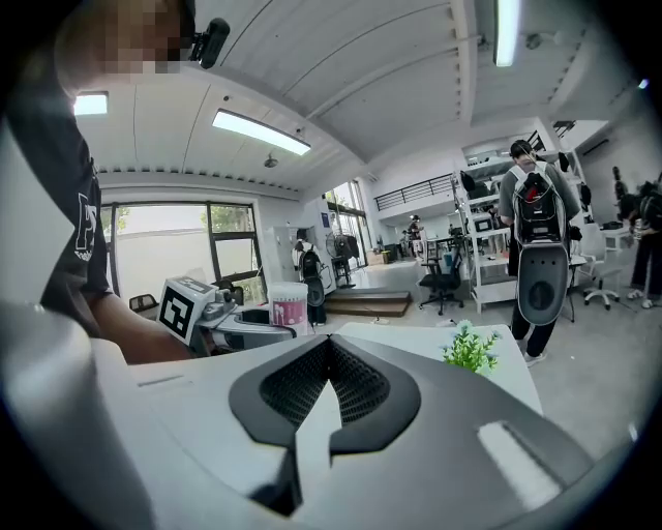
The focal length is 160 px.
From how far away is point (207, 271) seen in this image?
225.4cm

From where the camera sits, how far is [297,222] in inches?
146.25

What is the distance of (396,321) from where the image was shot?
203.6 centimetres

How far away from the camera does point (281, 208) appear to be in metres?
3.38

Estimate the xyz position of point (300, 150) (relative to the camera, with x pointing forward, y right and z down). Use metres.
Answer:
(1.768, -0.428, -1.393)

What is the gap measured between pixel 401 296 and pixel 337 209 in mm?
3445

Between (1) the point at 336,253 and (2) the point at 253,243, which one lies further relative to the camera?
(1) the point at 336,253

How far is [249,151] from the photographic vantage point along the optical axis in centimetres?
188.2

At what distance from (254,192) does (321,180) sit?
1457 millimetres

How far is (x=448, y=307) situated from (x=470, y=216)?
1.33m

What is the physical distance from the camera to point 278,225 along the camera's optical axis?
128.70 inches

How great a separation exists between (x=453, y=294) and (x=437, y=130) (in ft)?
9.11

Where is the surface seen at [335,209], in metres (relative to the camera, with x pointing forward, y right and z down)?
(4.951, 0.074, -1.576)

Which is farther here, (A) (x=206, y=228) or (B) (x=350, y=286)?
(B) (x=350, y=286)

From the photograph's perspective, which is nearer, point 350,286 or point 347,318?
point 347,318

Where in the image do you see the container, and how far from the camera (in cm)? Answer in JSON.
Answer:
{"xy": [289, 306], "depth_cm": 18.8}

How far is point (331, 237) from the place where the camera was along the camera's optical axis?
449.1 centimetres

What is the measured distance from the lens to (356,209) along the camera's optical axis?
5376 mm
